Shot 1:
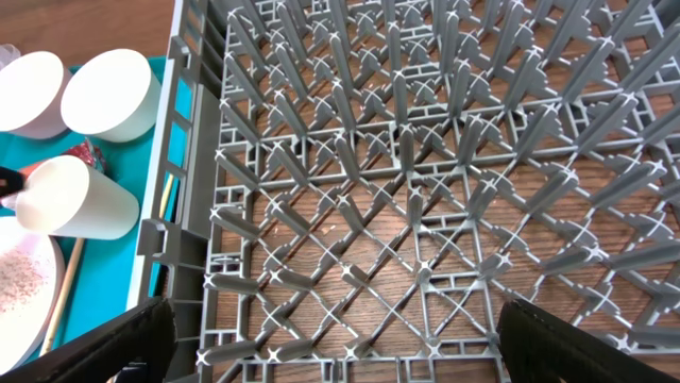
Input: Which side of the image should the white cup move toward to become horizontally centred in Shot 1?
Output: Right
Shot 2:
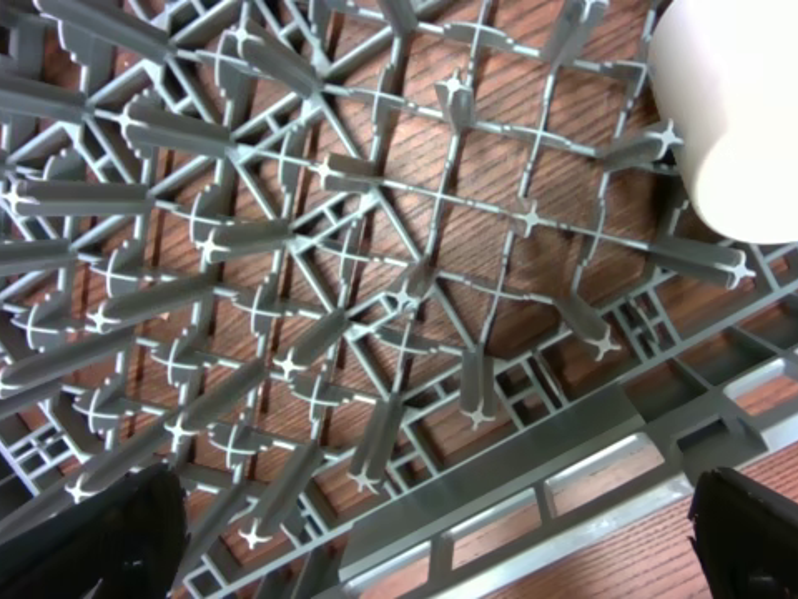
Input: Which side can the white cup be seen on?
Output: Right
